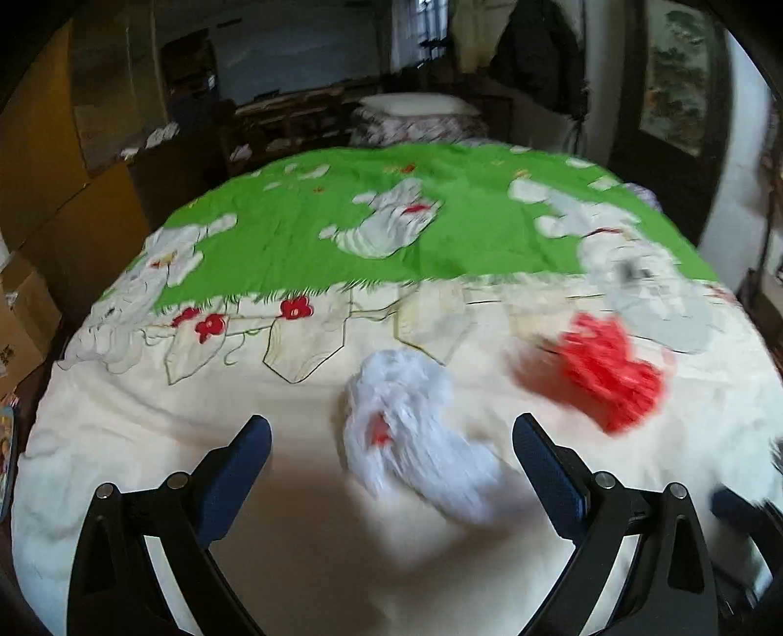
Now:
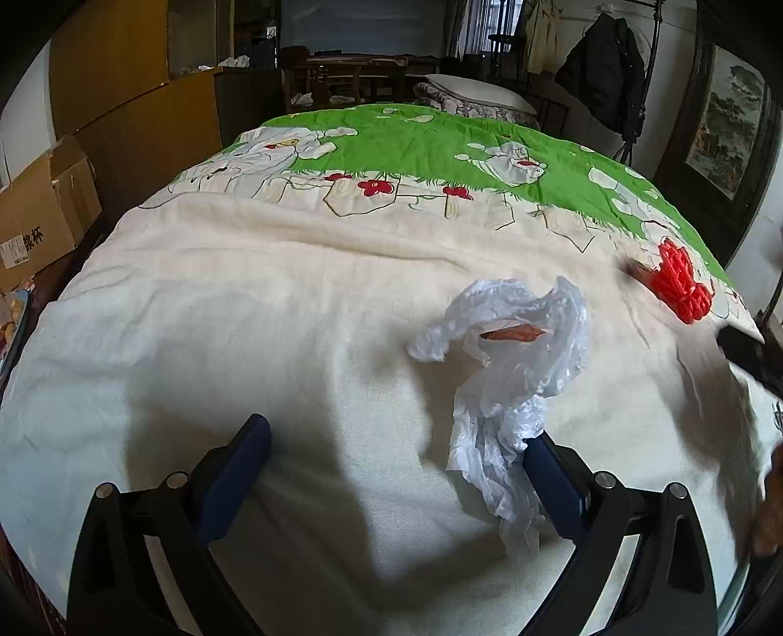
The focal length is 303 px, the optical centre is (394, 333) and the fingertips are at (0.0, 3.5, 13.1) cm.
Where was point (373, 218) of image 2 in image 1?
[192, 386]
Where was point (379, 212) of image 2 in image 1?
[200, 374]
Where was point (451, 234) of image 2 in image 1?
[251, 401]
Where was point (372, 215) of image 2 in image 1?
[193, 380]
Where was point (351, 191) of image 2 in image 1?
[189, 338]
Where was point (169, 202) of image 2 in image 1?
[71, 369]
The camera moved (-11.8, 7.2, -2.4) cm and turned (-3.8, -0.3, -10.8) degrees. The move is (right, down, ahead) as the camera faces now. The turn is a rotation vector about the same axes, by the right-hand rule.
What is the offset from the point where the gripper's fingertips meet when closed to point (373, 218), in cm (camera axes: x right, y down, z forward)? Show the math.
Same point in image 1: (192, 386)
Lens distortion: too large to triangulate
Depth ≈ 18.7 cm
Right of the camera ≈ -1.4 cm
Down from the camera ≈ -7.5 cm
From the fingertips = (right, down, depth) − fingertips = (-1.4, -7.5, 18.7) − (0.0, 3.5, 13.1) = (-1.4, -11.0, 5.6) cm
If I closed now, would that point be between the fingertips? no
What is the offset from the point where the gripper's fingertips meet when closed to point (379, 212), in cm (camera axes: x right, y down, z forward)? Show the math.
Same point in image 1: (200, 374)
Lens distortion: too large to triangulate
Depth ≈ 19.3 cm
Right of the camera ≈ -1.0 cm
Down from the camera ≈ -8.2 cm
From the fingertips = (right, down, depth) − fingertips = (-1.0, -8.2, 19.3) − (0.0, 3.5, 13.1) = (-1.0, -11.7, 6.2) cm
If I closed now, would that point be between the fingertips? no
